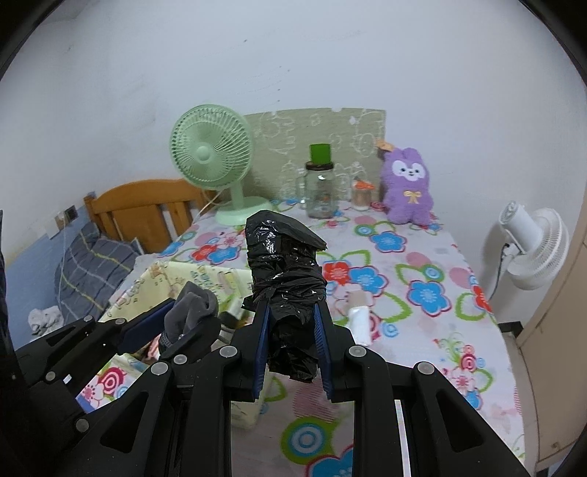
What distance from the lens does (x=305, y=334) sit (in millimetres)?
118

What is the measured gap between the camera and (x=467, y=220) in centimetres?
59.5

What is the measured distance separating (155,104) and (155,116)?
52 mm

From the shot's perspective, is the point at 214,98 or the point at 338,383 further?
the point at 214,98

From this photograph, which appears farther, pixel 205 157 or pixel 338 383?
pixel 205 157

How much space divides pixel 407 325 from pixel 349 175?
1.589 feet

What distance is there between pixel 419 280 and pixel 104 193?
133.5 centimetres

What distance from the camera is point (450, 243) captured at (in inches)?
16.98

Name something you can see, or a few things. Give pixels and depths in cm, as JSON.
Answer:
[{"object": "mint-green desk fan", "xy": [216, 161], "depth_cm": 45.8}, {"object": "small orange-topped jar", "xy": [361, 194], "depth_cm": 57.0}, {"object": "flower-patterned table", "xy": [433, 293], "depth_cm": 31.8}, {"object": "green lid", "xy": [320, 154], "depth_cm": 49.5}, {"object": "small white roll", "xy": [359, 323], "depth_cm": 27.5}, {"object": "purple plush rabbit", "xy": [407, 187], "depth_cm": 49.1}]

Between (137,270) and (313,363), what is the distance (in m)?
0.76

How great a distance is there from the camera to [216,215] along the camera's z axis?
2.061 ft

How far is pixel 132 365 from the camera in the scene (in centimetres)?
15.2

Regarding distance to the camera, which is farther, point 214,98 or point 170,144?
point 214,98

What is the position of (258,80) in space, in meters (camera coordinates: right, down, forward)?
(-0.096, -0.500, 0.518)

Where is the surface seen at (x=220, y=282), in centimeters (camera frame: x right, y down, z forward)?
(-8.9, 3.9, 27.2)

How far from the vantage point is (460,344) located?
0.752 feet

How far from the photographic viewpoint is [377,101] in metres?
0.49

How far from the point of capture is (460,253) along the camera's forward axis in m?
0.40
